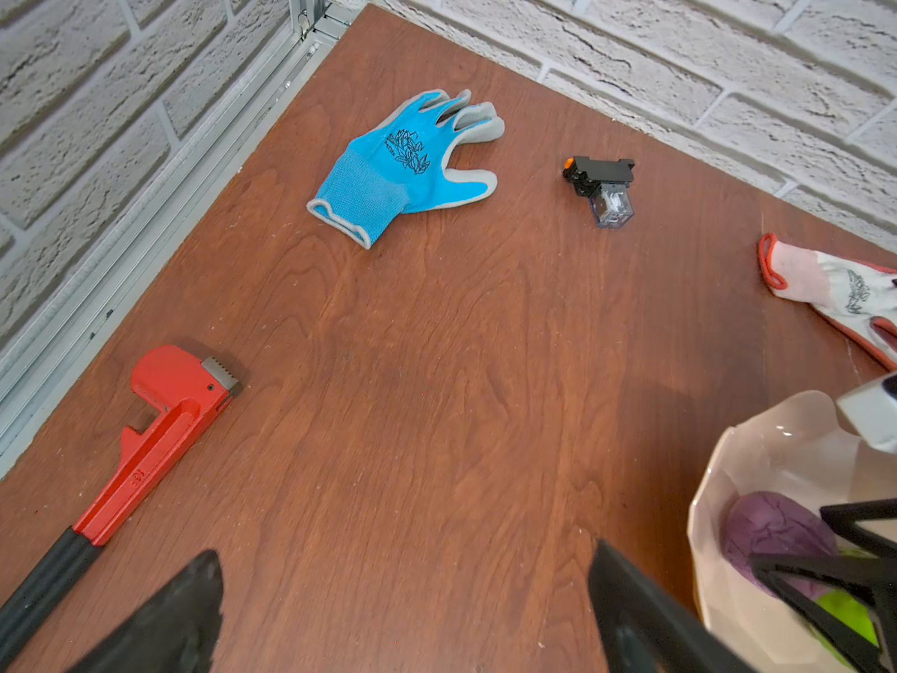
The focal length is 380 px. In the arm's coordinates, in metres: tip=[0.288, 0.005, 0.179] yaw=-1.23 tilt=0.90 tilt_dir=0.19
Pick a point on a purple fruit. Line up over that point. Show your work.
Purple fruit: at (770, 524)
Where the gripper would land: (361, 535)
Error right in the picture ≈ 0.266 m
Error up in the picture ≈ 0.006 m
Picture right, in the arm's axes = (cos(yaw), sin(yaw)) = (cos(-1.23), sin(-1.23)) = (0.334, -0.942)
Picture up, in the arm's axes = (-sin(yaw), cos(yaw)) = (0.942, 0.334)
Move = error right × picture right + error up × picture up = 0.266 × (0.334, -0.942) + 0.006 × (0.942, 0.334) = (0.094, -0.249) m
New position = tip + move = (0.288, 0.005) + (0.094, -0.249) = (0.382, -0.244) m
Length of the move = √(0.094² + (-0.249)²) = 0.266 m
Lined up to begin with (within 0.02 m)? 0.266 ≥ 0.02, so no
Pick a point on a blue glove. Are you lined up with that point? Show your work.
Blue glove: at (392, 176)
Where the gripper would land: (361, 535)
Error right in the picture ≈ 0.013 m
Error up in the picture ≈ 0.280 m
Picture right, in the arm's axes = (cos(yaw), sin(yaw)) = (cos(-1.23), sin(-1.23)) = (0.334, -0.942)
Picture up, in the arm's axes = (-sin(yaw), cos(yaw)) = (0.942, 0.334)
Move = error right × picture right + error up × picture up = 0.013 × (0.334, -0.942) + 0.280 × (0.942, 0.334) = (0.268, 0.081) m
New position = tip + move = (0.288, 0.005) + (0.268, 0.081) = (0.556, 0.086) m
Length of the move = √(0.268² + 0.081²) = 0.280 m
Lined up (within 0.02 m)? 0.280 ≥ 0.02, so no
